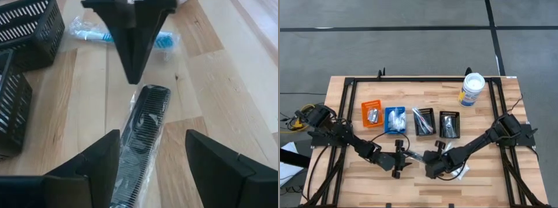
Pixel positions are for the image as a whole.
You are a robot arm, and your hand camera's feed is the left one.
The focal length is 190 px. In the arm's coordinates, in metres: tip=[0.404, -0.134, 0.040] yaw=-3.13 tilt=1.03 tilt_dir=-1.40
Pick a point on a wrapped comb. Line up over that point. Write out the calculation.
Wrapped comb: at (142, 138)
Spot straight below the gripper: (169, 168)
Gap right in the picture ≈ -0.020 m
Gap up in the picture ≈ 0.028 m
Picture right, in the arm's axes = (cos(yaw), sin(yaw)) = (cos(-3.13), sin(-3.13)) = (-1.000, -0.012)
Picture up, in the arm's axes = (-sin(yaw), cos(yaw)) = (0.012, -1.000)
Move = gap right × picture right + gap up × picture up = -0.020 × (-1.000, -0.012) + 0.028 × (0.012, -1.000) = (0.020, -0.028) m
New position = tip + move = (0.404, -0.134) + (0.020, -0.028) = (0.424, -0.162) m
Length of the move = √(0.020² + (-0.028)²) = 0.034 m
Lined up before moving (within 0.02 m)? 0.034 ≥ 0.02, so no
